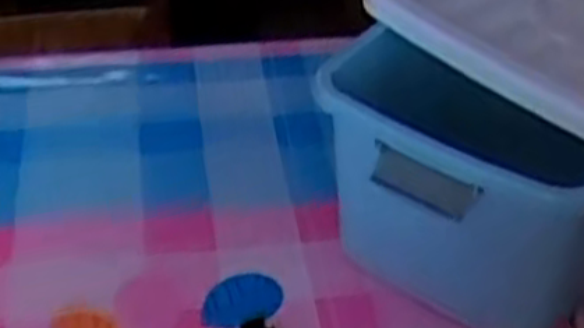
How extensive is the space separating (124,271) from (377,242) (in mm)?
277

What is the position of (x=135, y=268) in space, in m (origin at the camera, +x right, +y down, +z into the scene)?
(-0.158, 0.106, 1.018)

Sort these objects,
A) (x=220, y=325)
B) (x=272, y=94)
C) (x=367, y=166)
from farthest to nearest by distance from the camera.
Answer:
(x=272, y=94) → (x=220, y=325) → (x=367, y=166)

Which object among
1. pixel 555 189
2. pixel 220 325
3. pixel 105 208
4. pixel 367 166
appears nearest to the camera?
pixel 555 189

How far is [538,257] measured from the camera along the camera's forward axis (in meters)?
0.824

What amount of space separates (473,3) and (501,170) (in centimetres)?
22.7

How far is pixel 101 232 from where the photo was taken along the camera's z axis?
1.030 metres

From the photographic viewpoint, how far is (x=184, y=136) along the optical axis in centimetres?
112.6

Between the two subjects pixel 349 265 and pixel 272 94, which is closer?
pixel 349 265

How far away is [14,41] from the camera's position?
209.2 cm

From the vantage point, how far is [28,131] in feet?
3.699

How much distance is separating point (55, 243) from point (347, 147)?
0.335 metres

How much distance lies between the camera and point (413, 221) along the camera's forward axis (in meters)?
0.853

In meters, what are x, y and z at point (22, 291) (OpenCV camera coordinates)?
(-0.264, 0.124, 0.987)

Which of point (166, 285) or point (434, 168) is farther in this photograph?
point (166, 285)

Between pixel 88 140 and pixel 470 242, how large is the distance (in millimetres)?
504

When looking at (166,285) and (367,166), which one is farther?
(166,285)

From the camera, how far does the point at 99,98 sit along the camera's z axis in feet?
3.908

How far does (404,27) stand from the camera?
0.924 metres

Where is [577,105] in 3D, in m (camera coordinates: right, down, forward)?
(0.248, -0.051, 0.852)

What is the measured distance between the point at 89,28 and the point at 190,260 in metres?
1.227

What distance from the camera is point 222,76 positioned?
1.194 m

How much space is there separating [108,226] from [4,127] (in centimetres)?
19.4
